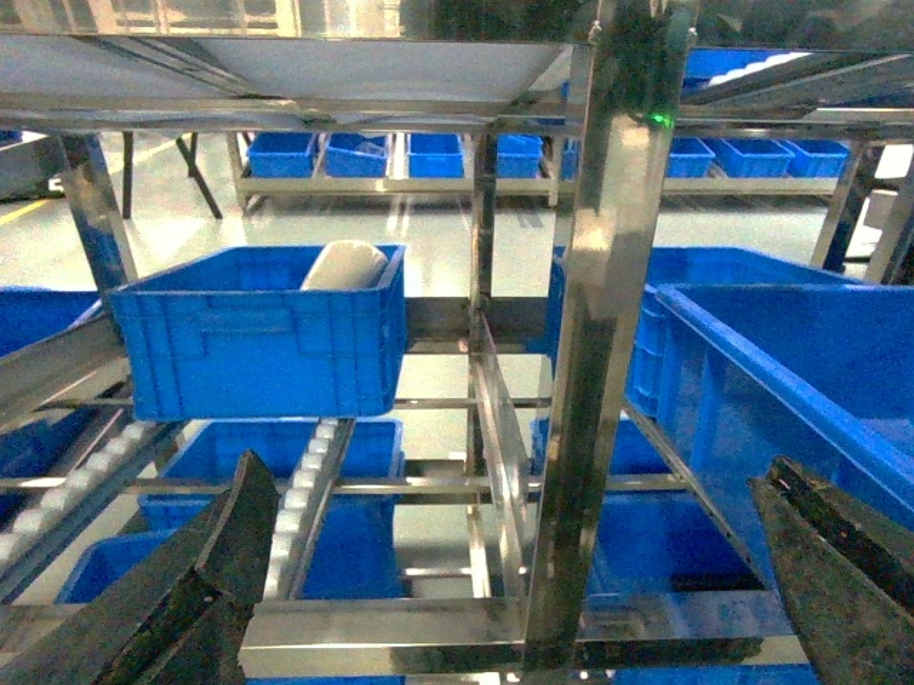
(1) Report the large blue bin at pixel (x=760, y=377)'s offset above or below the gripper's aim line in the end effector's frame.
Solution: It's 163 mm down.
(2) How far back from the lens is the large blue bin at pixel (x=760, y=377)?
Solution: It's about 429 mm away.
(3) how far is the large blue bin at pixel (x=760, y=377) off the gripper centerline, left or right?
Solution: Something like 208 mm right.
